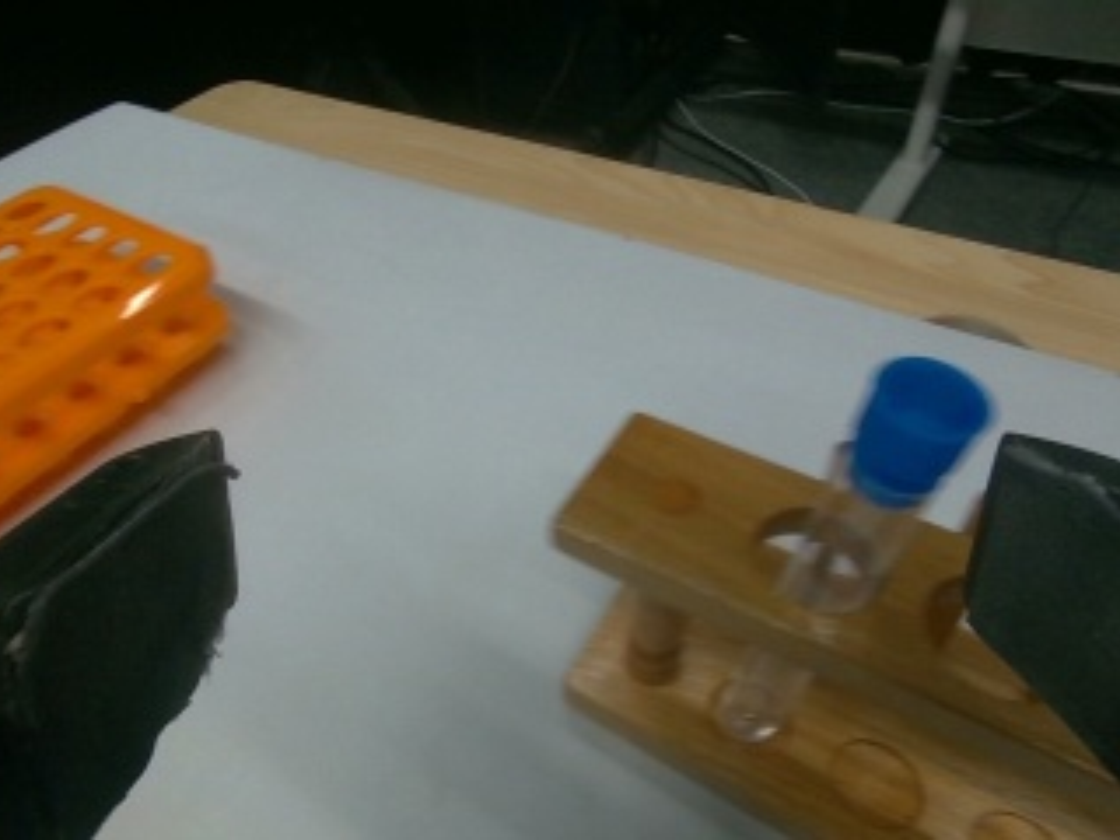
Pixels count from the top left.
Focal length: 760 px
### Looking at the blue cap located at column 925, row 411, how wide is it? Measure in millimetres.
roughly 14 mm

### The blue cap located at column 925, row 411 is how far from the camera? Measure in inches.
roughly 4.1 in

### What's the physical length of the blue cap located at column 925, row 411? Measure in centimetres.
roughly 2.2 cm

